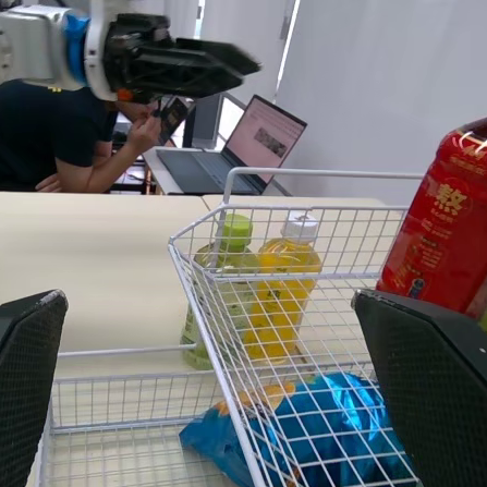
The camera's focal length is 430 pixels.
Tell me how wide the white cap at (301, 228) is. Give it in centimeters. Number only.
2.9
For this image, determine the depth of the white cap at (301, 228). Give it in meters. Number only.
0.383
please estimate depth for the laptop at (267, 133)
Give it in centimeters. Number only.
124.4
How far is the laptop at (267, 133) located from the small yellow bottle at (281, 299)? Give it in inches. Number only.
37.9
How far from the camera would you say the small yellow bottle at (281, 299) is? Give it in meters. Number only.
0.388
